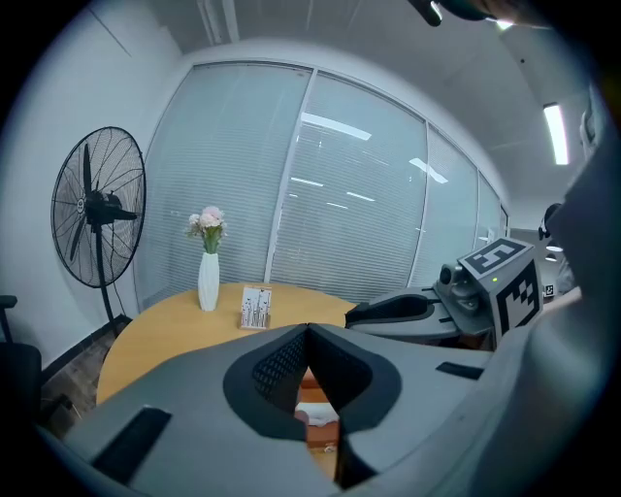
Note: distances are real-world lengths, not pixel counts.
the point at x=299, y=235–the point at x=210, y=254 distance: 55.2 centimetres
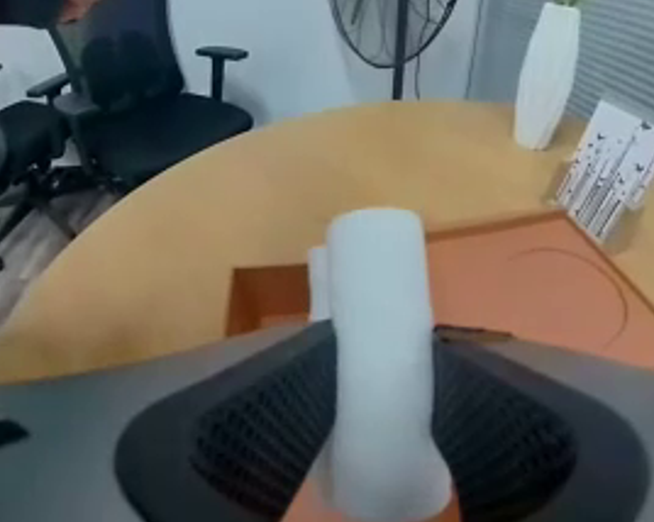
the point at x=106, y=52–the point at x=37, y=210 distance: 90.2 centimetres
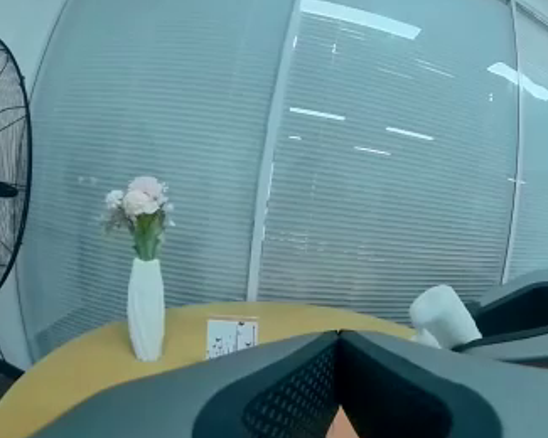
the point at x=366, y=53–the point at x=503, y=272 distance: 121.3 centimetres
